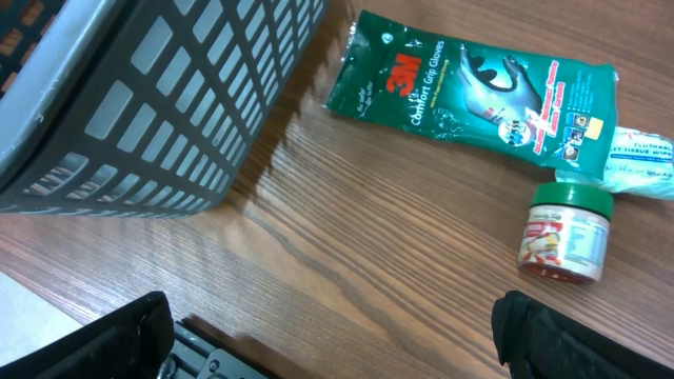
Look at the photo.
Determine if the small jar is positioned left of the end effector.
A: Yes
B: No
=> B: No
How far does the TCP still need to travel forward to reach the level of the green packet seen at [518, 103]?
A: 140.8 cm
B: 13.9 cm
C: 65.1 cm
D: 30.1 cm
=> D: 30.1 cm
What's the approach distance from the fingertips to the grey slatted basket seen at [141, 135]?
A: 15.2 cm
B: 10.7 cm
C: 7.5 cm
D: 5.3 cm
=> B: 10.7 cm
